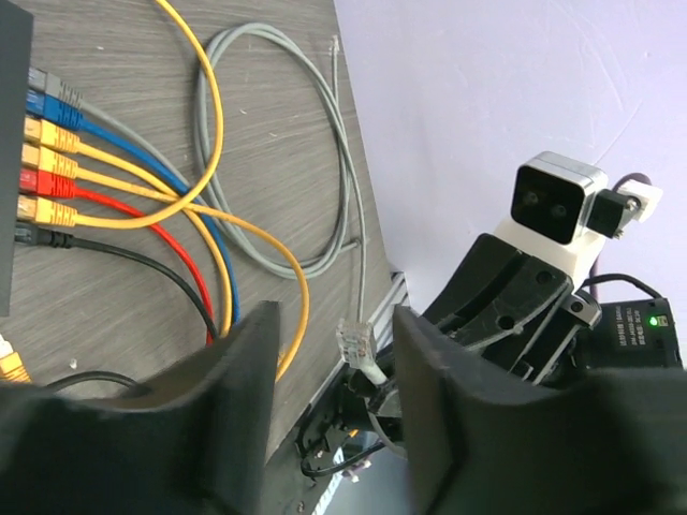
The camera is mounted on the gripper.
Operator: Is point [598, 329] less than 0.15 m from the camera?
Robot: no
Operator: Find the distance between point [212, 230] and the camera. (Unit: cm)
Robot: The depth is 35.4 cm.
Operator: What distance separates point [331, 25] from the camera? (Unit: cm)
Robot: 59.1 cm or so.
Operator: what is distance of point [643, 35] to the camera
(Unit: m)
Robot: Looks like 0.525 m.
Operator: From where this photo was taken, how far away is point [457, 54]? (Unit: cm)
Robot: I'd say 60.7 cm.
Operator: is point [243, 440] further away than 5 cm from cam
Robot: yes
